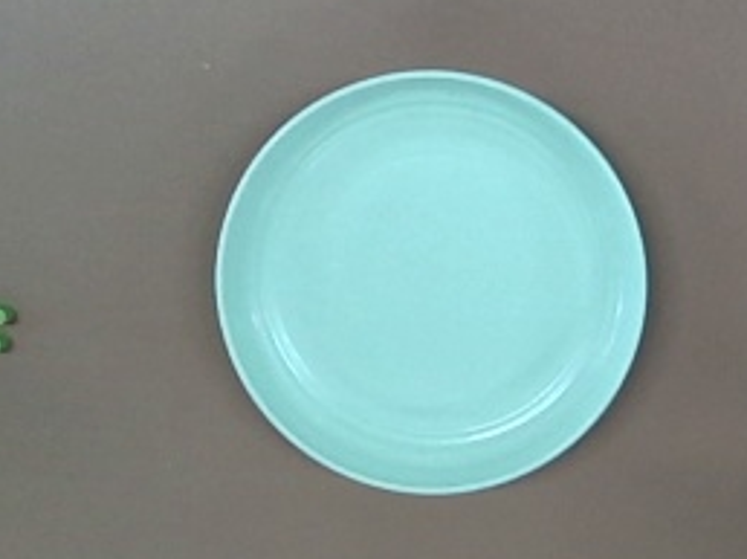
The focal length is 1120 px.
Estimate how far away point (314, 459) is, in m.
0.56
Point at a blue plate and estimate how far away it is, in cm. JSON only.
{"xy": [432, 273], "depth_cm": 53.6}
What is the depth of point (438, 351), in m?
0.54
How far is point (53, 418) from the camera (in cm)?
55.9
